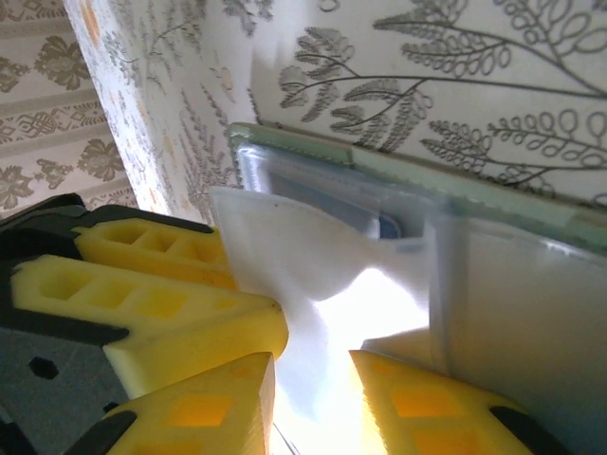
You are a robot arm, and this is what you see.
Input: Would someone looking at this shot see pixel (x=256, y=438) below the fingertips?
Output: yes
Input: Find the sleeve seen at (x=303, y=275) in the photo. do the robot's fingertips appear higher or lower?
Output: lower
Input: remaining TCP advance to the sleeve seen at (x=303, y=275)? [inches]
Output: 0.4in
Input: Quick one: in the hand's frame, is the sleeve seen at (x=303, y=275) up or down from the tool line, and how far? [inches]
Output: up: 0.9in
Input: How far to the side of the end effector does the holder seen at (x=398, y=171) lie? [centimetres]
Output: right: 1.7cm
